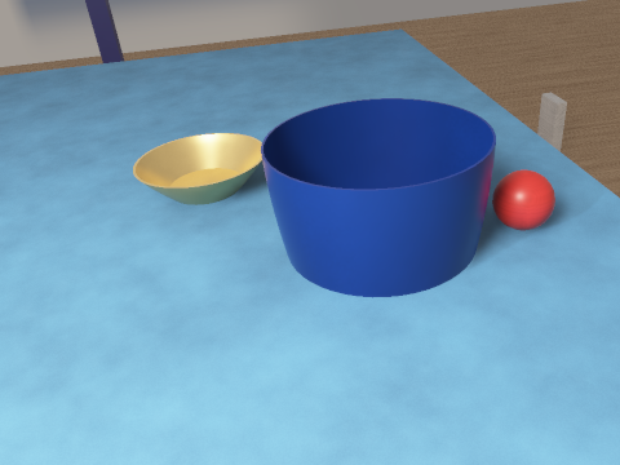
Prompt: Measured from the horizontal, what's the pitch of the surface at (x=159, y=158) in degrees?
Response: 51

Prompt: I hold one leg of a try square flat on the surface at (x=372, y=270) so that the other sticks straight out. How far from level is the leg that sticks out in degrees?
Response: 7

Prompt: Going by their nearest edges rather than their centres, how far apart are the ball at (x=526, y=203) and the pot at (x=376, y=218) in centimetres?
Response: 1

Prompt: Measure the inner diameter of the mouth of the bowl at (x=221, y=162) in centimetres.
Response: 11

